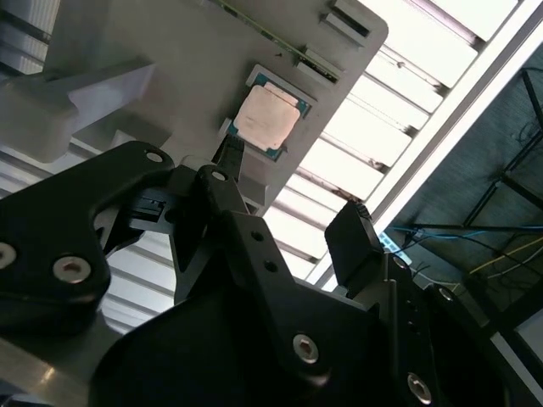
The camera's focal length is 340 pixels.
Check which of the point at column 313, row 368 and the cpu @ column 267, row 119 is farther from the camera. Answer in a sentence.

My answer is the cpu @ column 267, row 119.

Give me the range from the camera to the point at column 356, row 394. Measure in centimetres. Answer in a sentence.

The point at column 356, row 394 sits about 6.7 centimetres away.

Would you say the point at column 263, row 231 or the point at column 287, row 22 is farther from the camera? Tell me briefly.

Looks like the point at column 287, row 22.

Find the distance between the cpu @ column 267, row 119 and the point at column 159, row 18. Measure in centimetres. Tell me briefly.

10.8 centimetres

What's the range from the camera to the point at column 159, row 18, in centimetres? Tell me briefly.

Around 24.6 centimetres.

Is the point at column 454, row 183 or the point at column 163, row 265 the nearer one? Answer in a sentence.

It looks like the point at column 163, row 265 is nearer.

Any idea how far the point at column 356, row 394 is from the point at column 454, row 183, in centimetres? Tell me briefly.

approx 132.5 centimetres

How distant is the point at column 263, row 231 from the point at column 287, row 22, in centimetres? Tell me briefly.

Roughly 20.9 centimetres.

